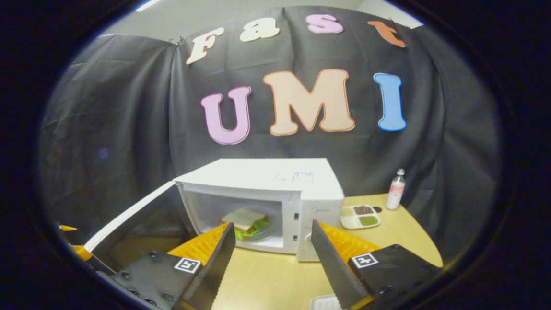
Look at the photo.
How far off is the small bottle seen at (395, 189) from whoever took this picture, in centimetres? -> 45.2
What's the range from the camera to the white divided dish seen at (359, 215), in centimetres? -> 48.3
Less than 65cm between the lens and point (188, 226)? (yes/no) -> Yes
